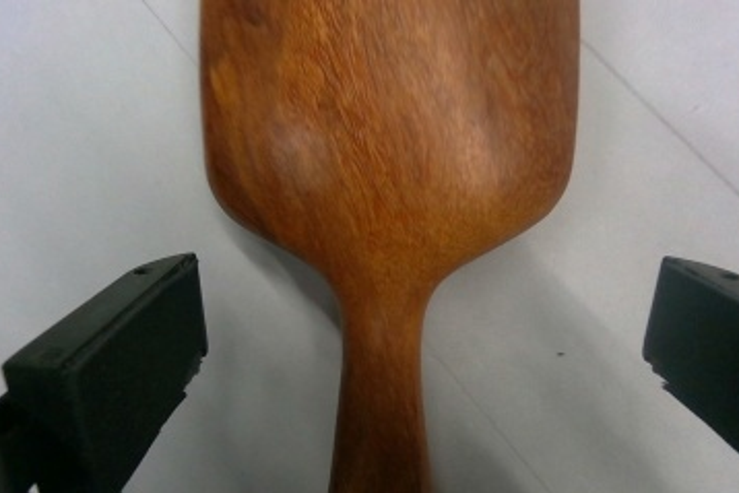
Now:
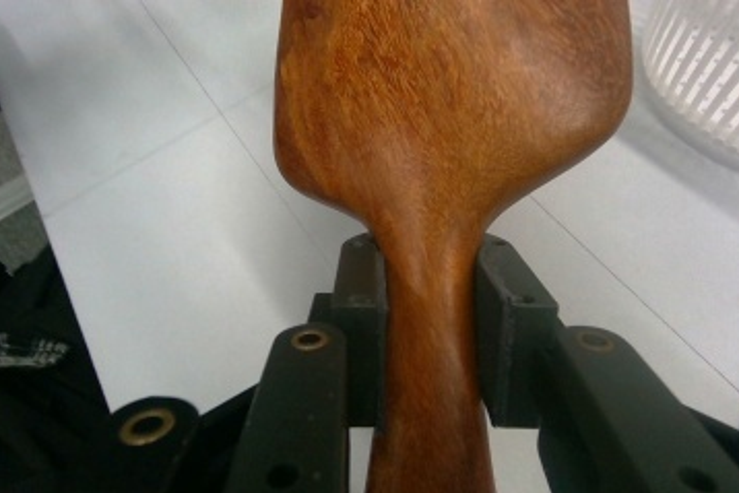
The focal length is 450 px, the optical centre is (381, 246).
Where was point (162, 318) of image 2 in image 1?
[4, 220]
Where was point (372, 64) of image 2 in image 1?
moved
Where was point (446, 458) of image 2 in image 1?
moved
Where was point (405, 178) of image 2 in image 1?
moved
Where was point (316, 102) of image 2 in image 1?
moved
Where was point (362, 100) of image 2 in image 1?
moved
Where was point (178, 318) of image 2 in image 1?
[30, 218]
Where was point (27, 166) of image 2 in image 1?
out of view
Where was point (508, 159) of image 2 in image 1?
moved
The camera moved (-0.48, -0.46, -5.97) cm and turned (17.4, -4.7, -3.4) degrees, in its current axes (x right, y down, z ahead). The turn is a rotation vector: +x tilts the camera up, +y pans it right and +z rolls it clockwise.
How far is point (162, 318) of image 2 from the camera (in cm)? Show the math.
Same point in image 1: (4, 220)
Lens distortion: small
Corrected for the turn = (4, 220) rotated by (-17.4, 4.7, 3.4) degrees = (54, 335)
Disparity in x = 54 - 162 = -108 px
Pixels from centre = 54 - 381 = -327 px
Depth = (focal length * move right - pixels from centre * move ahead) / disparity = (450 * (-0.48) - (-327) * (-5.97)) / (-108) = (-216 - 1952.19) / (-108) = -2168.19 / (-108) = 20.1 cm
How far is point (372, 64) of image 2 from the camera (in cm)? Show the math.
Same point in image 1: it moved, so can't triangulate
Estimated depth ≈ 8.3 cm
